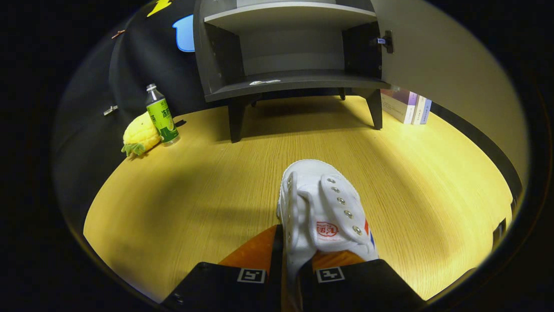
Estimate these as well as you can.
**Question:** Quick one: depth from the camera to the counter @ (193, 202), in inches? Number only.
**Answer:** 8.7

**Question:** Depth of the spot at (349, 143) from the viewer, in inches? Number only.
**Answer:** 11.4

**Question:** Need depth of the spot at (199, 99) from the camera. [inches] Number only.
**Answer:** 24.0

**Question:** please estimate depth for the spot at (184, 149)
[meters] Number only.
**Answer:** 0.368

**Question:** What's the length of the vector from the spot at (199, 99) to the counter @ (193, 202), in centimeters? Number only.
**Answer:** 56.5

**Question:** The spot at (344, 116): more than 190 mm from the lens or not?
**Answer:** yes

